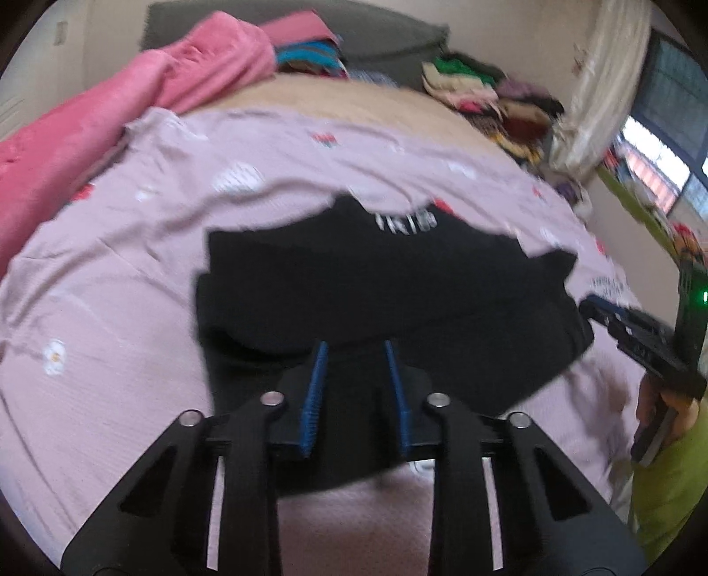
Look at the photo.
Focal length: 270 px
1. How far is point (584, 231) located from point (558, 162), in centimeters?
129.0
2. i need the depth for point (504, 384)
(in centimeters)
18.9
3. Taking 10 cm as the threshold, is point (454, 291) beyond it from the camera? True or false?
True
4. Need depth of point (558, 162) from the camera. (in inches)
53.2
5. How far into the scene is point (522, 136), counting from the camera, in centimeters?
140.3
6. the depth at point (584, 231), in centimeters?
56.0
